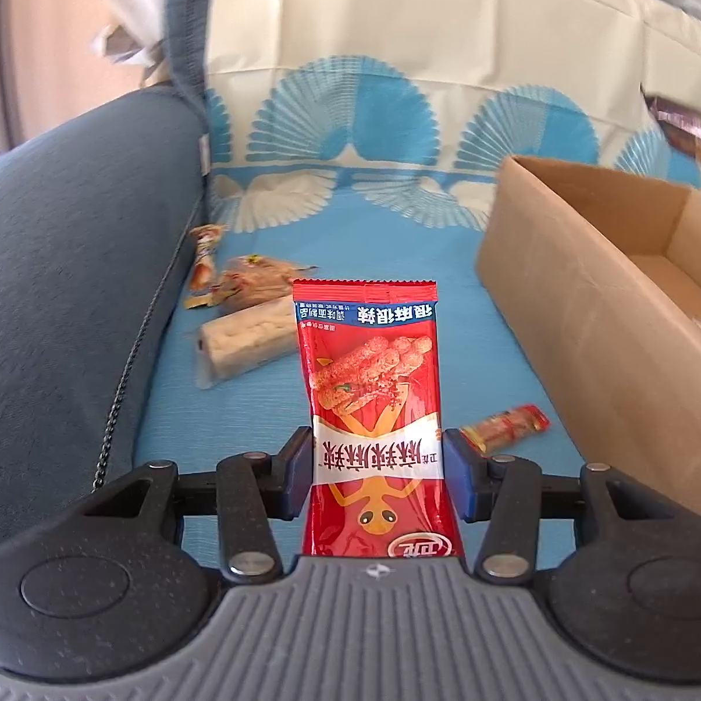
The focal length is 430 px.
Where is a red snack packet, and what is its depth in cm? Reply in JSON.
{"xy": [372, 411], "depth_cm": 15.4}
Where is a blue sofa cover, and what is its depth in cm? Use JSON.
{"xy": [383, 248], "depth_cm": 45.9}
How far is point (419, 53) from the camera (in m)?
0.51
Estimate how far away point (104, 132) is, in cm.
28.4
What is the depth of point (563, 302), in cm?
28.7
